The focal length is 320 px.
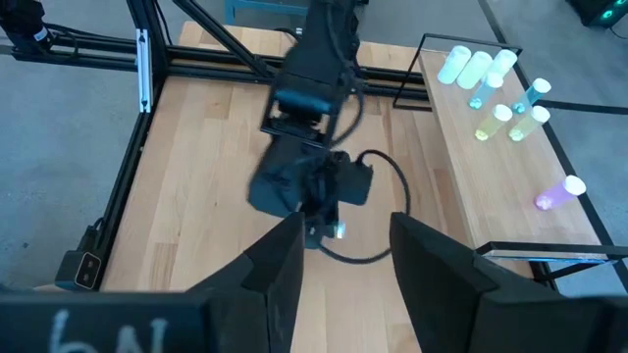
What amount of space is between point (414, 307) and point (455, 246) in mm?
21

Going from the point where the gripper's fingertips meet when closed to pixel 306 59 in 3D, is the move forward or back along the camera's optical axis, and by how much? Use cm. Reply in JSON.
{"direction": "forward", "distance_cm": 22.4}

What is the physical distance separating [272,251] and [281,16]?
7.843 ft

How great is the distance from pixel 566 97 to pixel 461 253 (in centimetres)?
290.9

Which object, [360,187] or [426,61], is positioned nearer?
[360,187]

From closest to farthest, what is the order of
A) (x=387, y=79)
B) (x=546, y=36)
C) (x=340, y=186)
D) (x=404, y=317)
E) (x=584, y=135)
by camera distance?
(x=340, y=186)
(x=404, y=317)
(x=387, y=79)
(x=584, y=135)
(x=546, y=36)

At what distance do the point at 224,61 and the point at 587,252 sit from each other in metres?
0.724

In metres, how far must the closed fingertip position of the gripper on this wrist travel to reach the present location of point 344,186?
0.295

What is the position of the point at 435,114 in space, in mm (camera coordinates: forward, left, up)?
(537, -210, 101)

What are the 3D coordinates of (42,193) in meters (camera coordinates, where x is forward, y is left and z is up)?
(1.327, 1.154, -0.087)

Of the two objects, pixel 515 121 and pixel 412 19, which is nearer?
pixel 515 121

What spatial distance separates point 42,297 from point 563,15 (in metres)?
4.036

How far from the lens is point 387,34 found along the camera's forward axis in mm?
2316

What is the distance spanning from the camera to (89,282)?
17.00 inches

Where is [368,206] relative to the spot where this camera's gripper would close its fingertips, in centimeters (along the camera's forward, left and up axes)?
(47.8, -9.4, -4.3)

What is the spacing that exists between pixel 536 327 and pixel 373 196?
562 mm

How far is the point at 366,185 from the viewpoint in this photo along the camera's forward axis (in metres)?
0.408

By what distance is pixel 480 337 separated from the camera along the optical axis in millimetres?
56

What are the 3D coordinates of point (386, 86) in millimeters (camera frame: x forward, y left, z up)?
(739, -174, 204)

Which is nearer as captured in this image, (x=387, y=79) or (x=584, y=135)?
(x=387, y=79)

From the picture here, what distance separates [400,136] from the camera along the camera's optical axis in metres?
0.686

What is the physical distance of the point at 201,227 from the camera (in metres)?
0.520

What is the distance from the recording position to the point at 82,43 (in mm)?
667

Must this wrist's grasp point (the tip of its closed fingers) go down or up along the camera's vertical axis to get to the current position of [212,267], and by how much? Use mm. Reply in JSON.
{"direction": "down", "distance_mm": 128}

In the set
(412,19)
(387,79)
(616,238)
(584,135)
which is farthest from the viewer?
(412,19)

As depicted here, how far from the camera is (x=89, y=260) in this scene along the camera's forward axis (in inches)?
17.01

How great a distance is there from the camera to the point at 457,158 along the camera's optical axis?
484mm
